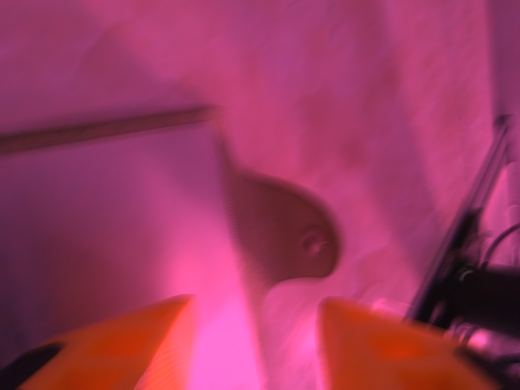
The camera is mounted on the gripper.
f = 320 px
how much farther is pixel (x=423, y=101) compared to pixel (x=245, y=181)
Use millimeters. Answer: 124
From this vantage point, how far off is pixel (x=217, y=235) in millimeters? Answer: 117
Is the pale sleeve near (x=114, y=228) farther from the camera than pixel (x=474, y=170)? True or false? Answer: false
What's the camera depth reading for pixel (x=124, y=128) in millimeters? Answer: 93
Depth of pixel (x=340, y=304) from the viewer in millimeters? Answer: 85
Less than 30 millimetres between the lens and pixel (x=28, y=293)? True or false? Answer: false
